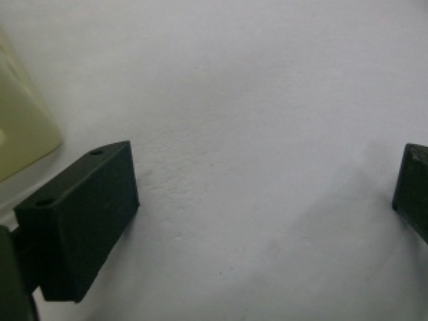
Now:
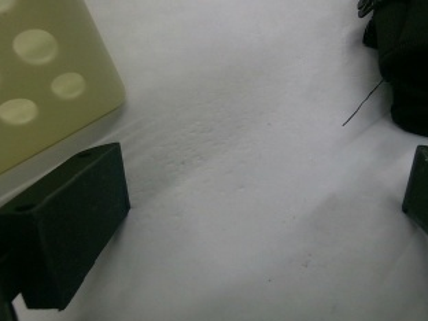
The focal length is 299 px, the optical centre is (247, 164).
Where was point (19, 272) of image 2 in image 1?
on the gripper
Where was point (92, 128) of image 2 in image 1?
[24, 173]
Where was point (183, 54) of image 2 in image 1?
[125, 90]
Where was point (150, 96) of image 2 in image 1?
[87, 137]
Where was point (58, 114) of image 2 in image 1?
out of view
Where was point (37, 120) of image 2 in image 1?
out of view
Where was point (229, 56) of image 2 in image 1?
[173, 92]
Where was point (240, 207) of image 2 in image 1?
[173, 258]
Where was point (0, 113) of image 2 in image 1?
out of view
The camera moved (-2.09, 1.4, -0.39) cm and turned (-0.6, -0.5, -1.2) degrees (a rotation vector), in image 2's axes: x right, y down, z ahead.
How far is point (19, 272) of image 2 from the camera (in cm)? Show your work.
In image 1: it moves with the camera, so can't triangulate
Depth by eye ~ 5.8 cm
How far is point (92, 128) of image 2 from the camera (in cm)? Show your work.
In image 1: (24, 173)
Lens distortion: small
With the camera's turn undone = (24, 173) rotated by (0.6, 0.5, 1.2) degrees = (28, 165)
Shift in x = 28 - 92 = -64 px
Pixels from centre = 28 - 247 = -219 px
Depth = (focal length * move right - pixels from centre * move ahead) / shift = (299 * (-2.09) - (-219) * (-0.39)) / (-64) = (-624.91 - 85.41) / (-64) = -710.32 / (-64) = 11.1 cm
